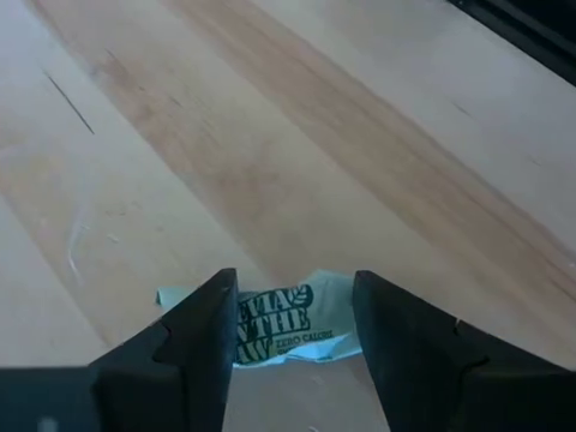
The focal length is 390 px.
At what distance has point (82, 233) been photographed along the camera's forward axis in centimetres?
11.1

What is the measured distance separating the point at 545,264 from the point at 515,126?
0.052m

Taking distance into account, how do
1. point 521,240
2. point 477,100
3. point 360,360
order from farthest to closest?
point 477,100 → point 521,240 → point 360,360

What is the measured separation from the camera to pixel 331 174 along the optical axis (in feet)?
0.421

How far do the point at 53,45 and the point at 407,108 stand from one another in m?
0.134

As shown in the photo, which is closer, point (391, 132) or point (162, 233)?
point (162, 233)

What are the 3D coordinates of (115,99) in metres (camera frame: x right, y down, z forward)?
(-0.061, -0.041, 0.132)

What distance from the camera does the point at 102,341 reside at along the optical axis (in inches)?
3.92

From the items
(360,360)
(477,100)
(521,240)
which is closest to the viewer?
(360,360)

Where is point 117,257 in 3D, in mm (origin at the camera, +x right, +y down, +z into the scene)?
(-50, 12, 110)

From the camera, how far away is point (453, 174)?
5.23 inches

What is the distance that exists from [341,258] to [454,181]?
48 millimetres

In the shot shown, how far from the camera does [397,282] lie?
115 millimetres

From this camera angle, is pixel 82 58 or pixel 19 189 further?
pixel 82 58

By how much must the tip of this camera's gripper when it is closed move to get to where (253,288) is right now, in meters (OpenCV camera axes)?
(-0.012, 0.000, 0.000)

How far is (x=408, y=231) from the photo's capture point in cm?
12.2

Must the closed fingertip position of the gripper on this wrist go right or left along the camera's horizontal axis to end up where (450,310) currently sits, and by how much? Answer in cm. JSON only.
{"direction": "right", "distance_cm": 4.4}

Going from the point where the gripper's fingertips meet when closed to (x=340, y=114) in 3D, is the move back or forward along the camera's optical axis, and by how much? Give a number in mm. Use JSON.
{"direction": "forward", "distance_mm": 29}

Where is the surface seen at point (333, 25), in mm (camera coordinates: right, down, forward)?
(18, -76, 157)

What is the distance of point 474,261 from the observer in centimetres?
12.1

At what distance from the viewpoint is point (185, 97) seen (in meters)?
0.135

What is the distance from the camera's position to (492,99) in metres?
0.148

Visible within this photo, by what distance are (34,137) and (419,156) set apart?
5.08 inches

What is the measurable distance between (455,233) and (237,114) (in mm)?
81

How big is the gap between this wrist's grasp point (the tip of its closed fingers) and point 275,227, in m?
0.020

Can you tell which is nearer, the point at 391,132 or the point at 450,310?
the point at 450,310

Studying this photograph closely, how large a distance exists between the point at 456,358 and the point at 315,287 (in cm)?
4.8
